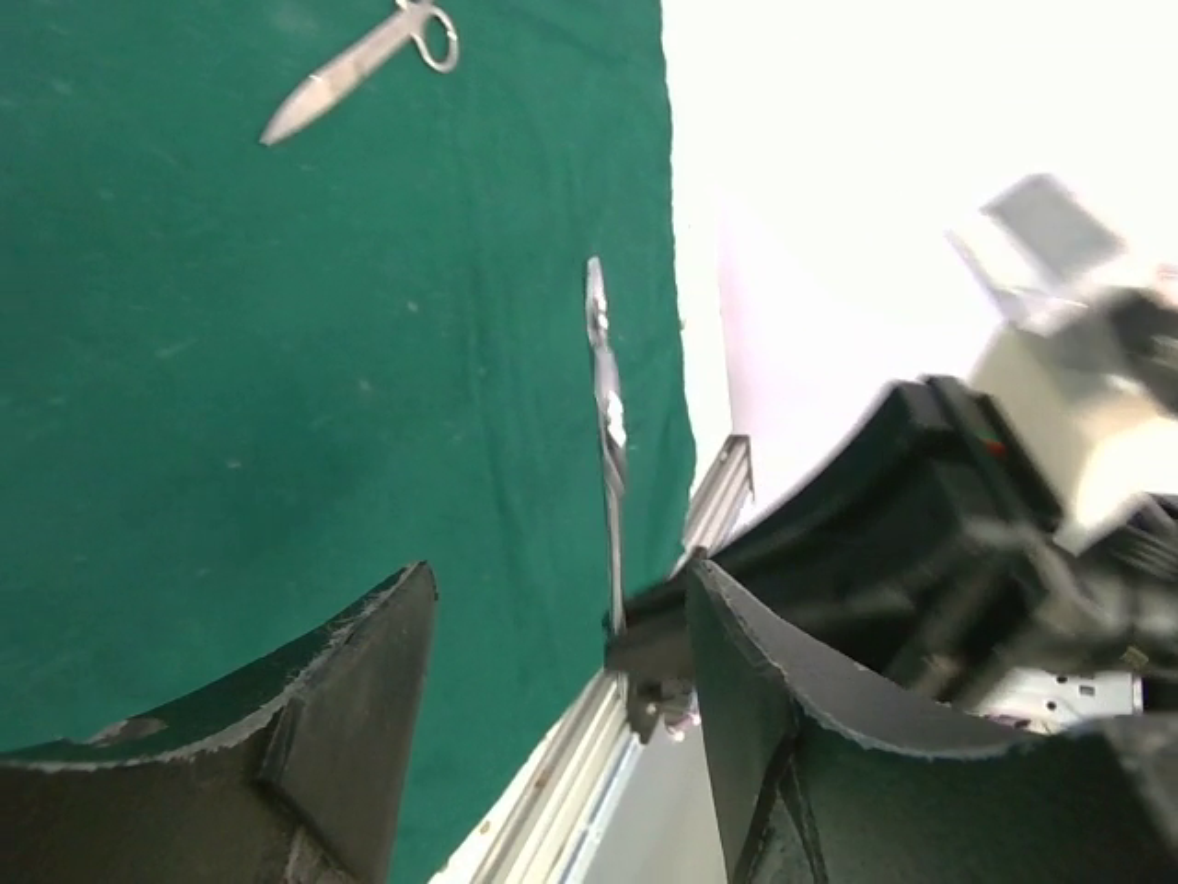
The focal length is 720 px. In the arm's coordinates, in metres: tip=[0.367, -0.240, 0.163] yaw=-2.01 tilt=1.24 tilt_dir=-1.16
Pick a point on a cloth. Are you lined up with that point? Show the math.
Cloth: pixel (277, 369)
Going straight down, the gripper lands at: (136, 513)
Gap right in the picture ~ 0.051 m
Gap up in the picture ~ 0.046 m
Picture right, in the arm's axes = (cos(yaw), sin(yaw)) = (cos(-2.01), sin(-2.01)) = (-0.425, -0.905)
Picture up, in the arm's axes = (-sin(yaw), cos(yaw)) = (0.905, -0.425)
Move = gap right * picture right + gap up * picture up = 0.051 * (-0.425, -0.905) + 0.046 * (0.905, -0.425) = (0.020, -0.066) m
Goal = tip + move = (0.367, -0.240) + (0.020, -0.066) = (0.387, -0.306) m
Length of the move = sqrt(0.020**2 + (-0.066)**2) = 0.069 m
Lined up (within 0.02 m)? 0.069 >= 0.02, so no
